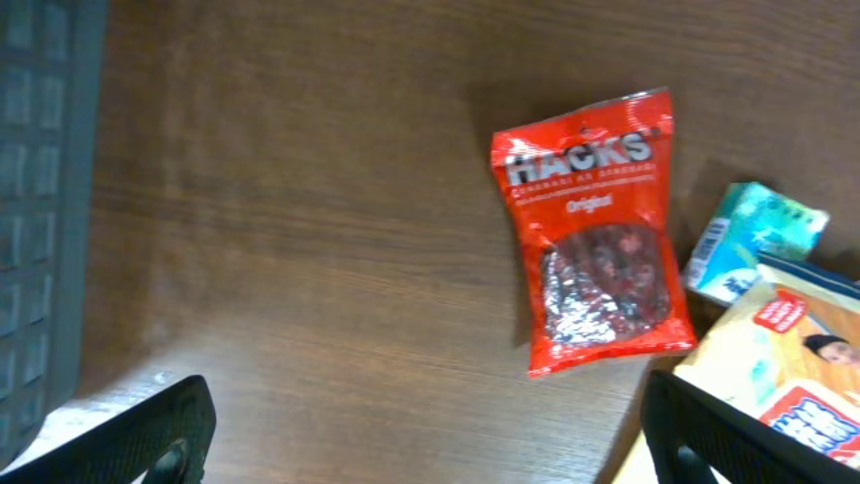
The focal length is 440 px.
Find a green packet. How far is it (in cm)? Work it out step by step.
Pixel: (762, 222)
Opposite edges: (724, 303), (782, 195)
Size in the image = sqrt((782 - 724)^2 + (303 - 195)^2) = 123 px
Real size: about 7.5 cm
Depth = focal length * real size / size in the image = 440 * 7.5 / 123 = 26.8 cm
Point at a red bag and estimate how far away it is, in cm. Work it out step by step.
Pixel: (581, 163)
Opposite edges: (577, 110), (621, 354)
Size in the image = sqrt((621 - 577)^2 + (354 - 110)^2) = 248 px
Real size: about 15.6 cm
Depth = focal length * real size / size in the image = 440 * 15.6 / 248 = 27.7 cm
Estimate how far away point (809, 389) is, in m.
0.256
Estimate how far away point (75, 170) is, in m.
0.267
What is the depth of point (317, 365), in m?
0.307
